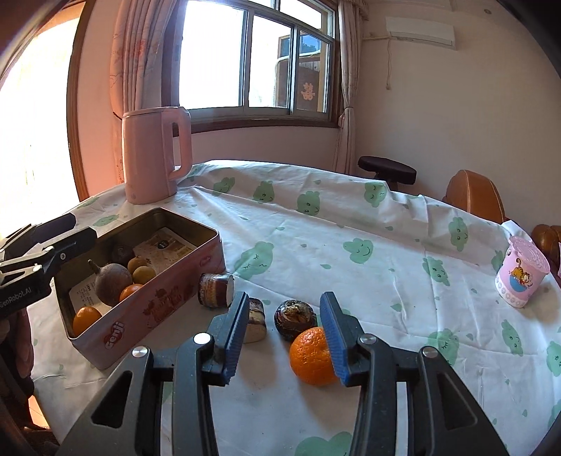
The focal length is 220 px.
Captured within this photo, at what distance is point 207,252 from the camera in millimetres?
215

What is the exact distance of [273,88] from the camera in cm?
143.1

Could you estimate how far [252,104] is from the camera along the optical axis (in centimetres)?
135.6

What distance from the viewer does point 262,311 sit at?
0.17 metres

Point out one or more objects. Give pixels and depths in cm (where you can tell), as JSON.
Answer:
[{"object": "pink tin box", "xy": [150, 308], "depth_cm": 16.2}, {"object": "pink cup", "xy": [522, 277]}]

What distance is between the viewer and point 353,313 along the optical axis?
19.8cm

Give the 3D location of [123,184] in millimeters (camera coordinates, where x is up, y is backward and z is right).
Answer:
(162, -471, -452)

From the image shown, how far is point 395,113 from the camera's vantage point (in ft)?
5.85

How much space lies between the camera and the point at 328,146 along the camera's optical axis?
2.05 m

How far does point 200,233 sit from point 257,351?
0.16 metres

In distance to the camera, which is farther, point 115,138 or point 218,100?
point 218,100

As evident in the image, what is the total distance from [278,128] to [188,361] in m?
1.71

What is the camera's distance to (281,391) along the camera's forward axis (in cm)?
13.2

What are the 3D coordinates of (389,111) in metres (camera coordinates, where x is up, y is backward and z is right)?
(1.420, -1.815, 1.156)

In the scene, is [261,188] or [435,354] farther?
[261,188]

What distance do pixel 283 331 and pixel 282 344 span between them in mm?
13

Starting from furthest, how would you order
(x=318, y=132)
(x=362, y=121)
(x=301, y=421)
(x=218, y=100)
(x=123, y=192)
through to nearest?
(x=362, y=121), (x=318, y=132), (x=218, y=100), (x=123, y=192), (x=301, y=421)

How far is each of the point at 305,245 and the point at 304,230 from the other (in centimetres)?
3.7
